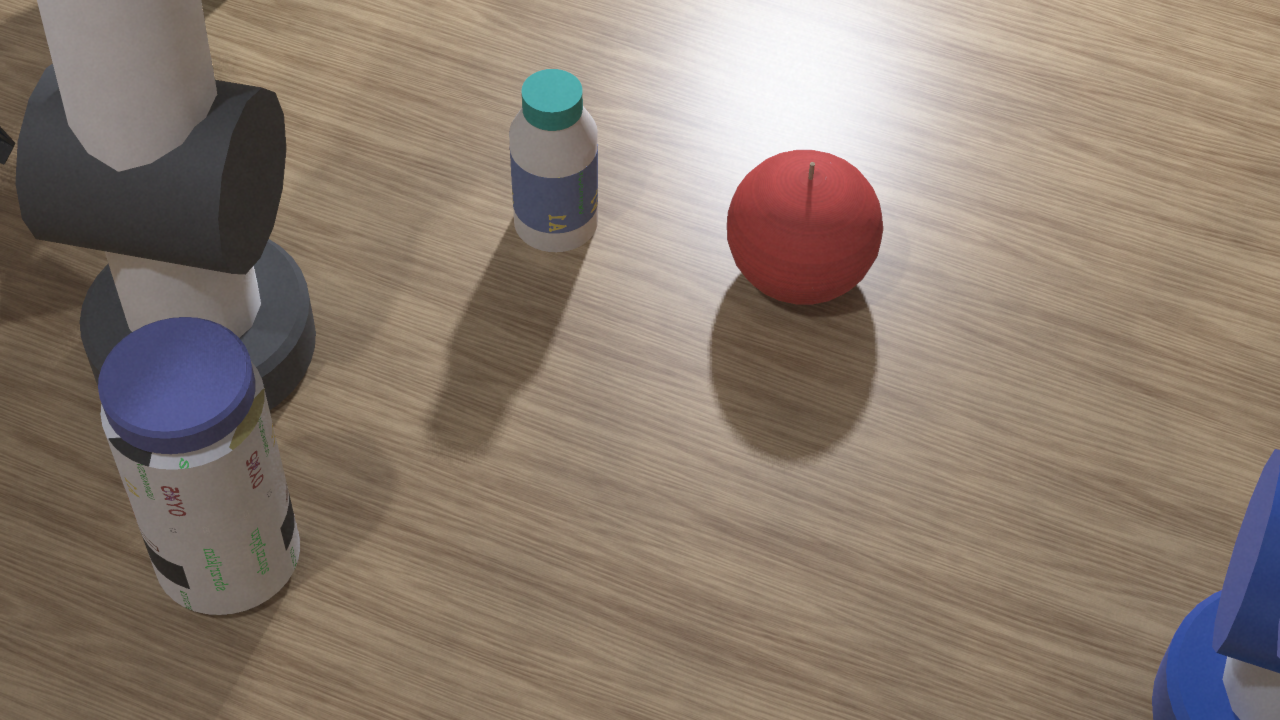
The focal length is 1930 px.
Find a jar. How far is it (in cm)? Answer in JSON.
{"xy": [200, 463], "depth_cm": 77.6}
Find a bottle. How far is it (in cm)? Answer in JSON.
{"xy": [554, 163], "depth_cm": 95.4}
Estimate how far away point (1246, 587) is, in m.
0.73
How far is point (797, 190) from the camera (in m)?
0.94
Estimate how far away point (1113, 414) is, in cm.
95.0
